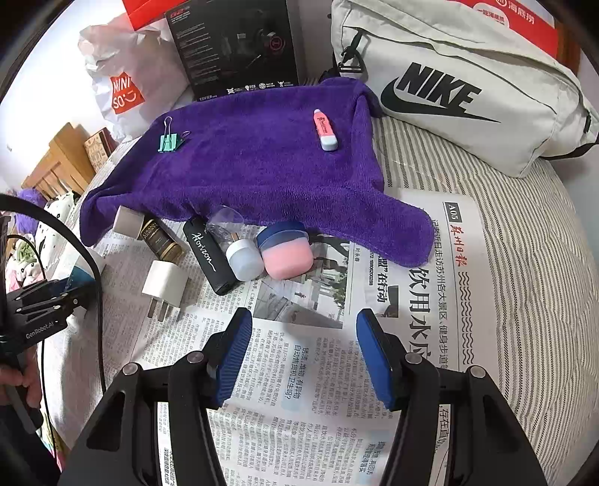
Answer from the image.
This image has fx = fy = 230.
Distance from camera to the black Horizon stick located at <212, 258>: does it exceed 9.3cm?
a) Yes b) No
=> a
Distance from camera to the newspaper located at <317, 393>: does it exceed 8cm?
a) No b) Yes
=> b
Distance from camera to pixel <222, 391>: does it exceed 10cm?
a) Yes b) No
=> b
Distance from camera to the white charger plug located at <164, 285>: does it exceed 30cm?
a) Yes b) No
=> b
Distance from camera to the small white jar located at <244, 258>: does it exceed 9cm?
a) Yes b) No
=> a
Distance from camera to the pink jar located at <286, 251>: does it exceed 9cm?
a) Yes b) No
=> a
